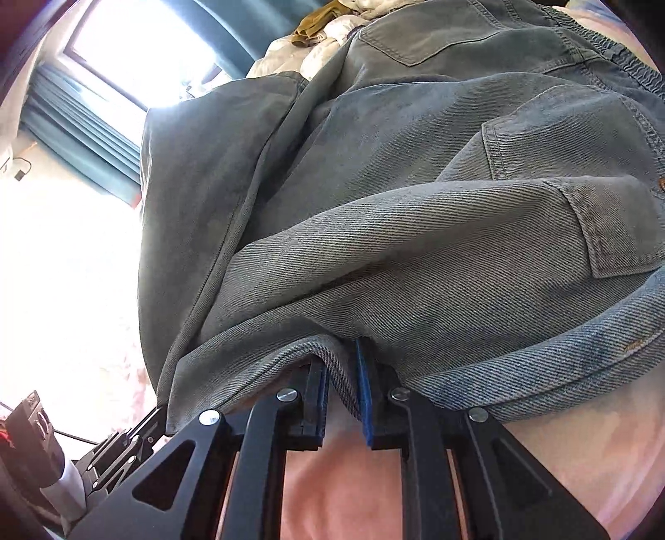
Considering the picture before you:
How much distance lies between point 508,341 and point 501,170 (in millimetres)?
83

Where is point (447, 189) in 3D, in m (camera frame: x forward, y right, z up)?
(0.087, 0.042, 0.034)

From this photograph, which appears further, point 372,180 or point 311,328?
point 372,180

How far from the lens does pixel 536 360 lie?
0.066 metres

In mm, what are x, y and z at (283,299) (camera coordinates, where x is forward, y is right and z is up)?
(121, -26, -10)

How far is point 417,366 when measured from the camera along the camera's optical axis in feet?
0.331

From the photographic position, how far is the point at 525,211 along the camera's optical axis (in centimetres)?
7.6

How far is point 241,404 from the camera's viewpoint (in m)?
0.105

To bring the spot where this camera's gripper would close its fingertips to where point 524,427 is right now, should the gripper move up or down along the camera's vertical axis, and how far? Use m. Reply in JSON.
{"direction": "down", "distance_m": 0.021}

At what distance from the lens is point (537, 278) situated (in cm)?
7.6

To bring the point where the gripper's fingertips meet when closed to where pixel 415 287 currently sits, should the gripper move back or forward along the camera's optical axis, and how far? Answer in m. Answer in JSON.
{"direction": "back", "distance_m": 0.030}

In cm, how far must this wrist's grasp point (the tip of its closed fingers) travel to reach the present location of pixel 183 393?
10.8

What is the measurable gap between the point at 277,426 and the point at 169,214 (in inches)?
6.90

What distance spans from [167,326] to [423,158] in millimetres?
210

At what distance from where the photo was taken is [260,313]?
0.415ft

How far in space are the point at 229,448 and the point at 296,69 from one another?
1068 mm

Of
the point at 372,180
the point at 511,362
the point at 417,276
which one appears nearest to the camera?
the point at 511,362

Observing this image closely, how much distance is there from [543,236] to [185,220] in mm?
217

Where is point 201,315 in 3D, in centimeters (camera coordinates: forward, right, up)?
(15.1, -9.1, -2.4)

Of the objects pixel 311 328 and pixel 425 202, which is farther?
pixel 311 328

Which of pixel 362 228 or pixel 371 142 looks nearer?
pixel 362 228

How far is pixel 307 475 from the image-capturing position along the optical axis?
0.319 feet

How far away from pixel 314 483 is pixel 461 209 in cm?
13.7

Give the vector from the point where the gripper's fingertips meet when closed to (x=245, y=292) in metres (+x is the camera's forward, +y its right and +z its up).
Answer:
(0.003, -0.052, 0.029)

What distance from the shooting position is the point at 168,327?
0.154 m

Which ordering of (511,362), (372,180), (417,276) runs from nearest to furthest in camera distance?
(511,362) → (417,276) → (372,180)

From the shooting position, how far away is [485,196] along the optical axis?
0.079 meters
